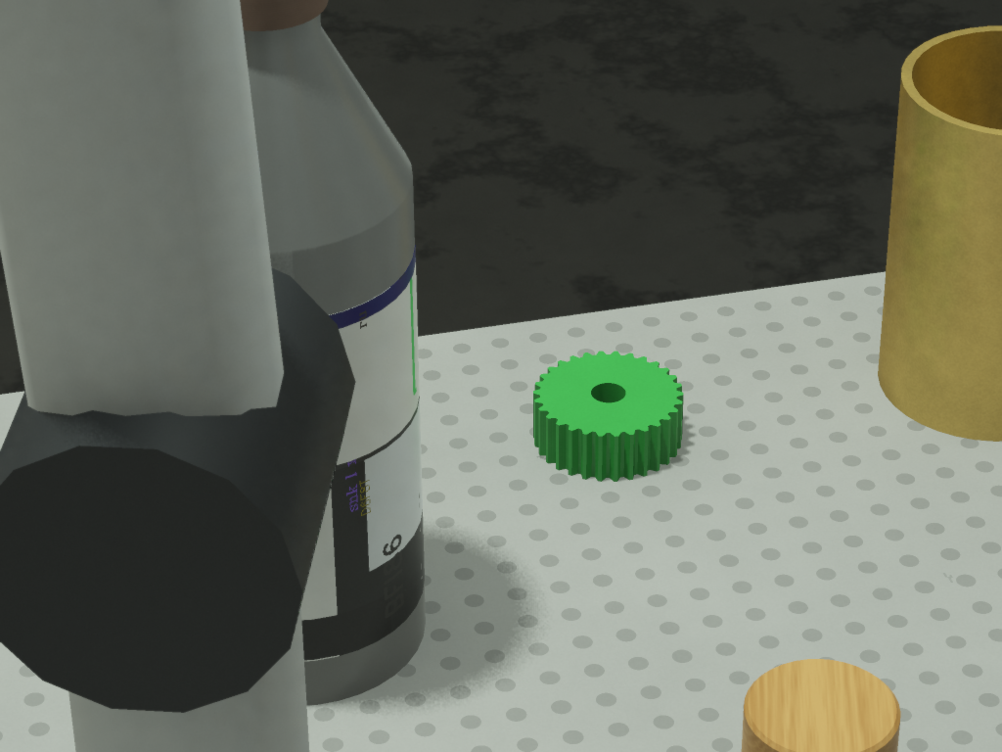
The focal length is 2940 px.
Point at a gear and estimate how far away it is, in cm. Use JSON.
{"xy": [608, 415], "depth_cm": 84.6}
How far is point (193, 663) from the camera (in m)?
0.563
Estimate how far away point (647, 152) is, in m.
2.552
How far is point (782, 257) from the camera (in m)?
2.410
